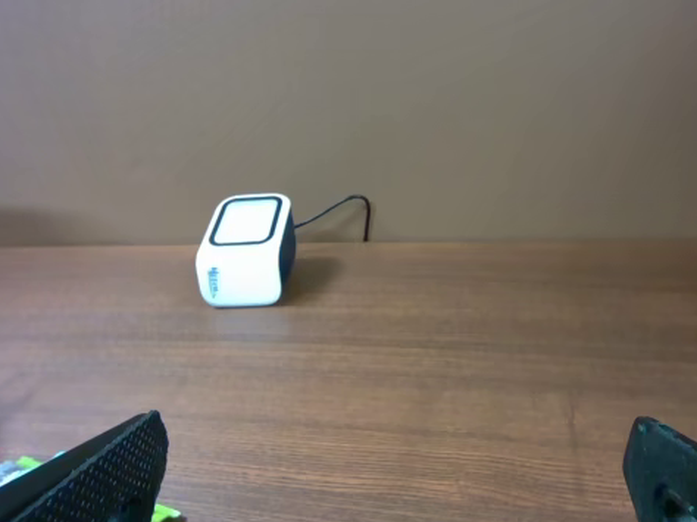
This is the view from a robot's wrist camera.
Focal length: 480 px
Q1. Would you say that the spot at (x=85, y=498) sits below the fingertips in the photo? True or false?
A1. True.

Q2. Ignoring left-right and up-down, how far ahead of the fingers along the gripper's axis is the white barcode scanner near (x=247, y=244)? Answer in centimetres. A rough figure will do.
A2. About 39 centimetres.

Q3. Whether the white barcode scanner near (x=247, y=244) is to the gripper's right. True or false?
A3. False.

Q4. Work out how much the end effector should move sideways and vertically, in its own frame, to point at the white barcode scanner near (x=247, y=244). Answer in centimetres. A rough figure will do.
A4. 16 centimetres left; 12 centimetres down.

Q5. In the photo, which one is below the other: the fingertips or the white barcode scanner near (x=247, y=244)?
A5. The fingertips.

